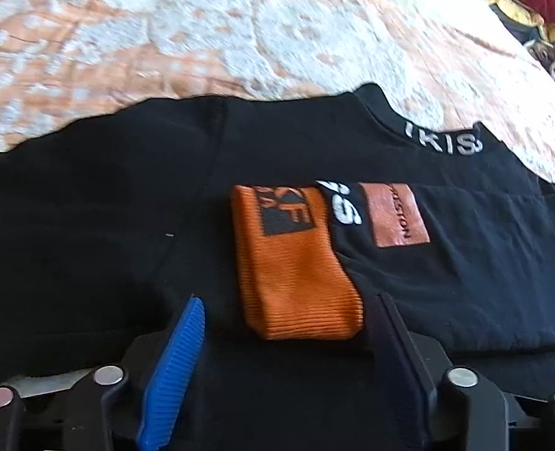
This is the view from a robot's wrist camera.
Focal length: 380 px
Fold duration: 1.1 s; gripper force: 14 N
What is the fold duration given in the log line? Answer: The fold duration is 1.1 s.
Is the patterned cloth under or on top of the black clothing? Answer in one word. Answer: Under
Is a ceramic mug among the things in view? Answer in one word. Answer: No
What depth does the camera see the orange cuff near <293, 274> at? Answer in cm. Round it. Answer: That's 19 cm.
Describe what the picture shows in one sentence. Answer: Black clothing, with a folded sleeve ending in an orange cuff, lies on a pale patterned cloth, with dark gripper parts and a blue strip at the bottom edge.
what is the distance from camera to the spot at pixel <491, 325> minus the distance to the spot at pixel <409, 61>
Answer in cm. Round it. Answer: Depth difference is -20 cm.
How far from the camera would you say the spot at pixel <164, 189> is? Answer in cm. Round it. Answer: About 19 cm from the camera.
